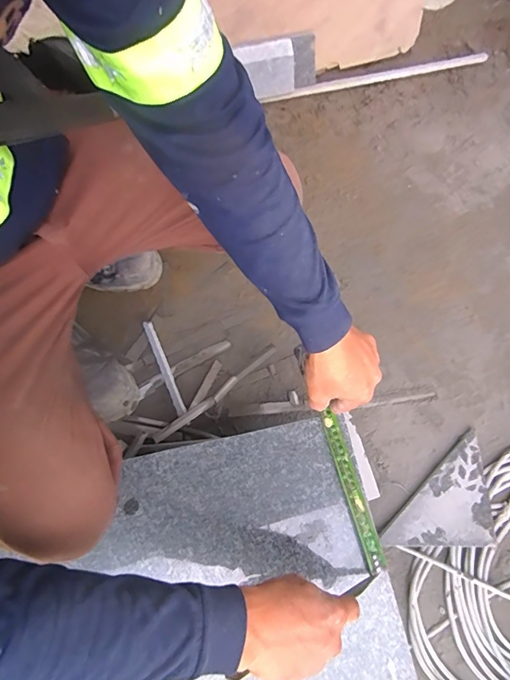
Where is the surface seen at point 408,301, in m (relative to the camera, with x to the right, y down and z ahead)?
(0.303, -0.073, 0.807)

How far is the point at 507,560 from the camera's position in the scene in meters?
0.698

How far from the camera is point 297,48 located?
34.36 inches

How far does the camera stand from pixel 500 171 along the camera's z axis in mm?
893

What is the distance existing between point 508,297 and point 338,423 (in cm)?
51.8

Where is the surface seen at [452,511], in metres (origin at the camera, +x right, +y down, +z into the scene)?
(0.348, 0.302, 0.689)

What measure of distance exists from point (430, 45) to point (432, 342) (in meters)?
0.734

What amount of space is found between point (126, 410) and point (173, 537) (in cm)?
25.3

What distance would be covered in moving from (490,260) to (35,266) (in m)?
0.818

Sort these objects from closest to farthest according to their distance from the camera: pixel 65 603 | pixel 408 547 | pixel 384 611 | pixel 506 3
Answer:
pixel 65 603
pixel 384 611
pixel 408 547
pixel 506 3

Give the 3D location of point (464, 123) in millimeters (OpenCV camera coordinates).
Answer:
(455, -466, 916)

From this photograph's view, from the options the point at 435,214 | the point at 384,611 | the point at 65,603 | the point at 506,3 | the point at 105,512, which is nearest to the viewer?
the point at 65,603

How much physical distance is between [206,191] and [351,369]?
0.783ft

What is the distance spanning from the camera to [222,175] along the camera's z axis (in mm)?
371

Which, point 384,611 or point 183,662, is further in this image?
point 384,611

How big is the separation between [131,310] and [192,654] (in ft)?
2.020

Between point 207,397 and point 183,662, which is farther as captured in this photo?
point 207,397

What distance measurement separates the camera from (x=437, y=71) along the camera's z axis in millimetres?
968

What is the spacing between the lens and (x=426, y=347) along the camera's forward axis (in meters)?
0.790

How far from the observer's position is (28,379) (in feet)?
1.320

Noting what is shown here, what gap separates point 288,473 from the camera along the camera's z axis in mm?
533

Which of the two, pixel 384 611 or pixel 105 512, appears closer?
pixel 105 512

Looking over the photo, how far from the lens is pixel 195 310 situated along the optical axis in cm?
80.7
